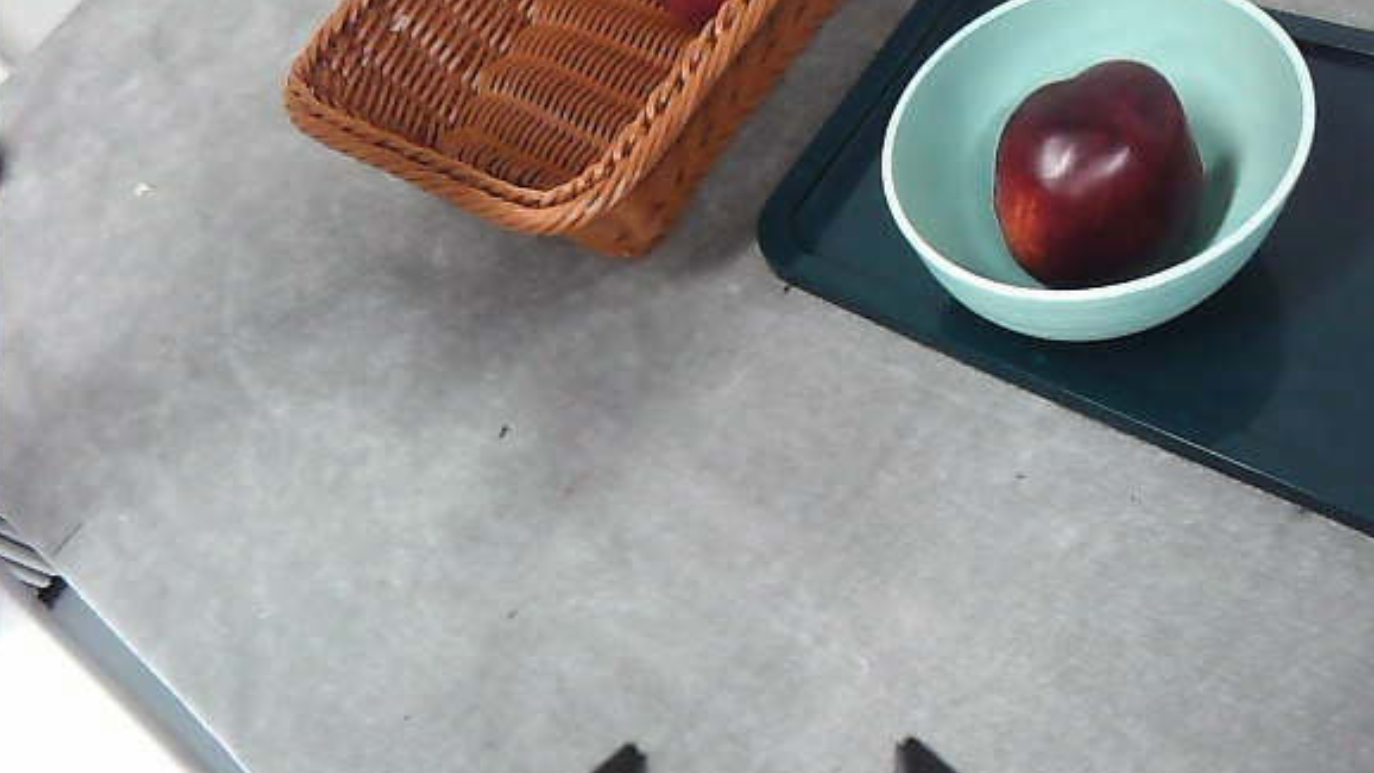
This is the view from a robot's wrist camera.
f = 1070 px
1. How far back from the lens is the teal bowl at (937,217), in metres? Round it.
Estimated at 0.34 m.
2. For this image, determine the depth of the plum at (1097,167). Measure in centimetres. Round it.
It's roughly 31 cm from the lens.
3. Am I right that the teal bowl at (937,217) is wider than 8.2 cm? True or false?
True.
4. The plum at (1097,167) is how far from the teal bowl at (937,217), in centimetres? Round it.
Somewhere around 5 cm.
